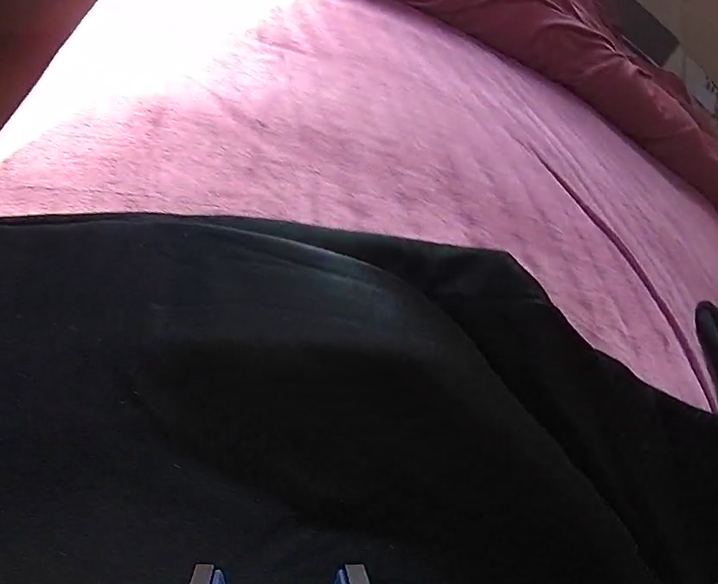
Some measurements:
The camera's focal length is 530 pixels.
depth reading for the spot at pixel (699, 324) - 50.6 cm
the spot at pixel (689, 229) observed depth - 84.7 cm
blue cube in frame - N
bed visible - Y
